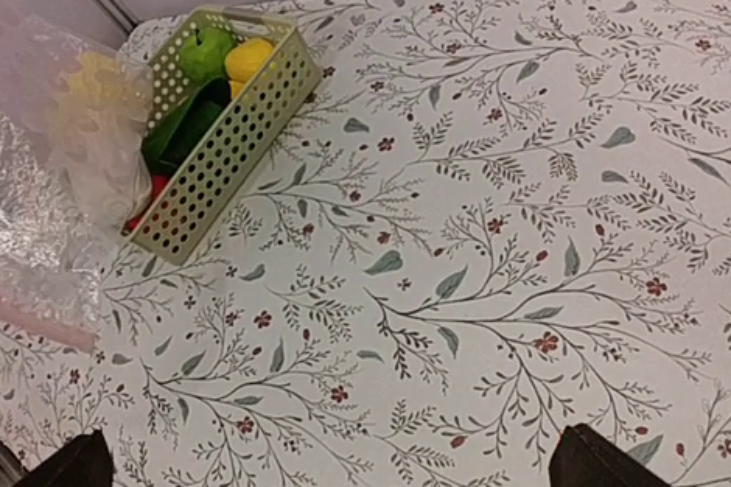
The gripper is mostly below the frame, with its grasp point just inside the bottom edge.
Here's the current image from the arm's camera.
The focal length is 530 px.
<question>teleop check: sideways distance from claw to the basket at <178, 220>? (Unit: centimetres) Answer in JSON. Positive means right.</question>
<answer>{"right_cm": -14.5}</answer>
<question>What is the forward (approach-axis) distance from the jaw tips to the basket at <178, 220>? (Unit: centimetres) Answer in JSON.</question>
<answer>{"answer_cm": 39.4}</answer>
